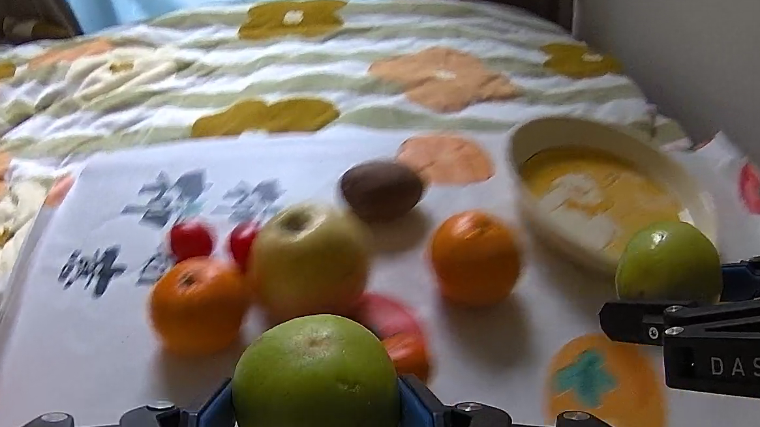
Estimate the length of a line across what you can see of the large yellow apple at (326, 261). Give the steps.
Real size ≈ 6.9 cm
Endpoints: (249, 261), (369, 261)
Size in pixels = 369 - 249 = 120 px
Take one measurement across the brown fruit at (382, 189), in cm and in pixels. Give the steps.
Real size ≈ 4.7 cm
Endpoints: (369, 161), (397, 218)
Size in pixels = sqrt((397 - 369)^2 + (218 - 161)^2) = 64 px
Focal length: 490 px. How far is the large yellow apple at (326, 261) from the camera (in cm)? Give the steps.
Distance = focal length * real size / size in pixels = 490 * 6.9 / 120 = 28.2 cm
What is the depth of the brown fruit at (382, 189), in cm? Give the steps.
Distance = focal length * real size / size in pixels = 490 * 4.7 / 64 = 36.0 cm
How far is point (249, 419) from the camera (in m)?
0.129
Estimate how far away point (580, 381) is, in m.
0.260
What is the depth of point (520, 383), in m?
0.263
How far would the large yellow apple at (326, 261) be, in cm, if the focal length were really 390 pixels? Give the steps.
Distance = focal length * real size / size in pixels = 390 * 6.9 / 120 = 22.4 cm
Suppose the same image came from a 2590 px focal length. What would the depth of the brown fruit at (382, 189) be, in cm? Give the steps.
Distance = focal length * real size / size in pixels = 2590 * 4.7 / 64 = 190.2 cm
